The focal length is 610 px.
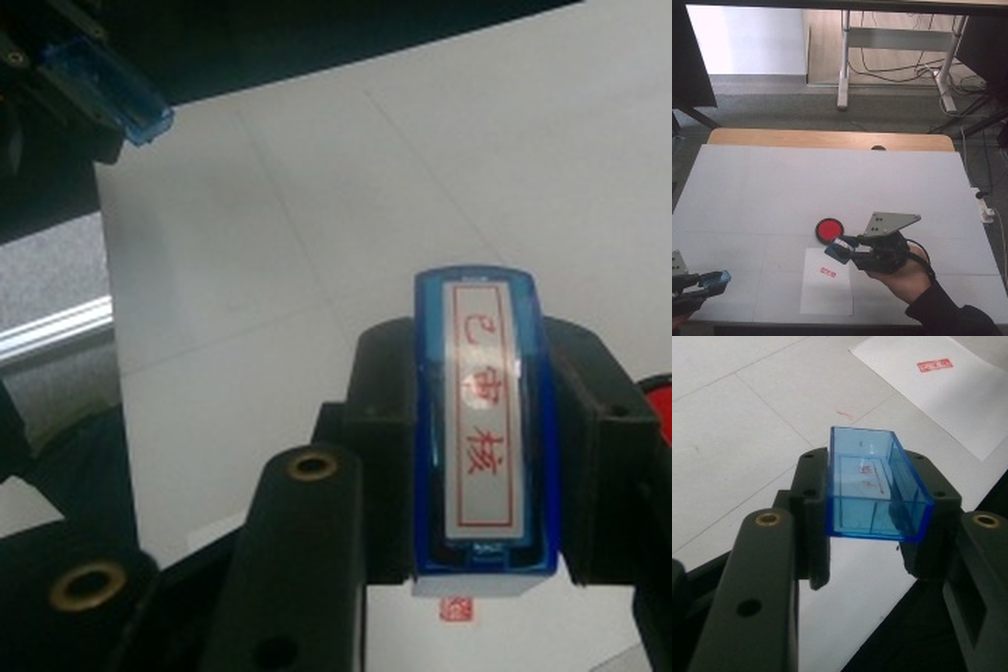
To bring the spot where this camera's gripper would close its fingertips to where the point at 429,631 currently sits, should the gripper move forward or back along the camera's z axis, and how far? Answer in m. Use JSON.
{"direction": "forward", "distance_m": 0.094}

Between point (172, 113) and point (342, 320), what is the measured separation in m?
0.121

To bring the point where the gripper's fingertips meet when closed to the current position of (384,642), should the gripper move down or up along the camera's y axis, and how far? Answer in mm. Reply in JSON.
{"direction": "down", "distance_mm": 98}

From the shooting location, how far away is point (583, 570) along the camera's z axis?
75 mm

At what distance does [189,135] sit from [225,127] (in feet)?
0.086

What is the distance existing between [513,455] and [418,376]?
0.018m

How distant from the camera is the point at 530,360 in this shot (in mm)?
87

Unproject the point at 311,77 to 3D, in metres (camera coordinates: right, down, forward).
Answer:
(-0.017, -0.203, 0.483)

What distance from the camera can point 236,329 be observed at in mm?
317

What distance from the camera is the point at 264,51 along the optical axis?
66.0 centimetres

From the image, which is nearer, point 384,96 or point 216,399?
point 216,399

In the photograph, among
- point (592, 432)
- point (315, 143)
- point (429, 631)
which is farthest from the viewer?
point (315, 143)

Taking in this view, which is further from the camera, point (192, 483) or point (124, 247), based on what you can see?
point (124, 247)

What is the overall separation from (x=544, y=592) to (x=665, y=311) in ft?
0.489

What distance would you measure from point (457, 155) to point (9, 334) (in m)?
1.291

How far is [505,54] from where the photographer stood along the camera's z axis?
1.514 feet

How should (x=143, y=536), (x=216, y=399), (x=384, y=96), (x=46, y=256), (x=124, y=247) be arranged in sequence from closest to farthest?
(x=143, y=536) < (x=216, y=399) < (x=124, y=247) < (x=384, y=96) < (x=46, y=256)

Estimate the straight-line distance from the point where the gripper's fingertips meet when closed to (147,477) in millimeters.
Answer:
197

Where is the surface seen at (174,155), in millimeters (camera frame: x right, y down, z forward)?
(-109, -124, 436)

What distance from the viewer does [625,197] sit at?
13.03 inches

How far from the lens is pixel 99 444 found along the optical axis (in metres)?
0.385

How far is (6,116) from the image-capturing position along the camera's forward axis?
1.124 feet

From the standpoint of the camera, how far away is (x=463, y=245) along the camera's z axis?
32.9 centimetres

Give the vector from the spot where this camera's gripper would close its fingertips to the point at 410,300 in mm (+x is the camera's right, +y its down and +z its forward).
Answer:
(14, -24, 198)

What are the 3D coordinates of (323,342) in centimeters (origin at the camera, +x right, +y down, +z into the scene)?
(-0.5, 0.3, 30.0)

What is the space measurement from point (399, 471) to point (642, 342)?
0.759 ft
